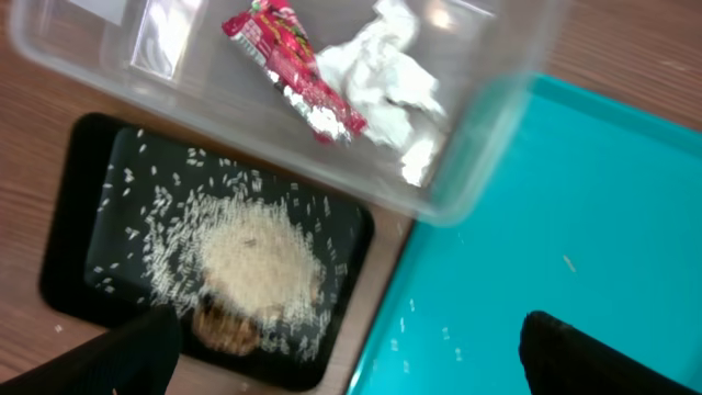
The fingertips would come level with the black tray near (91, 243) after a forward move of 22.3 cm.
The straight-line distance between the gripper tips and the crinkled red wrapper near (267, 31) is 24.8 cm.
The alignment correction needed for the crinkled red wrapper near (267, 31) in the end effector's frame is 6.5 cm to the left and 6.8 cm up.
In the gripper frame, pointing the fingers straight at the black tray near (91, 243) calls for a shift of 25.8 cm to the left and 12.2 cm down.
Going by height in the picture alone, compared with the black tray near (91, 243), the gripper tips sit lower.
